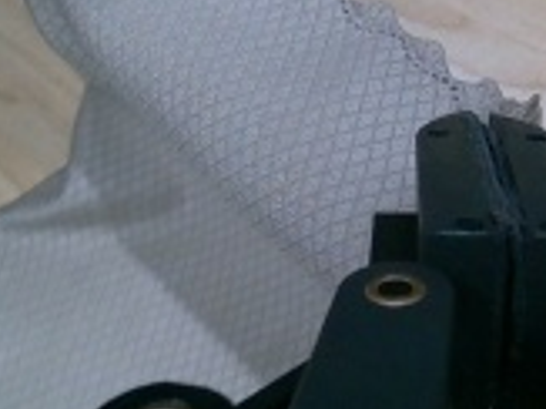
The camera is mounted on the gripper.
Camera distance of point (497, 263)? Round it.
around 7cm
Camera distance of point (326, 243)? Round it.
around 10cm
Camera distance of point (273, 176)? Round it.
around 11cm
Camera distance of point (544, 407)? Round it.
around 8cm
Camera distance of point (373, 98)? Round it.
around 10cm
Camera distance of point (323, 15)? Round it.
around 12cm
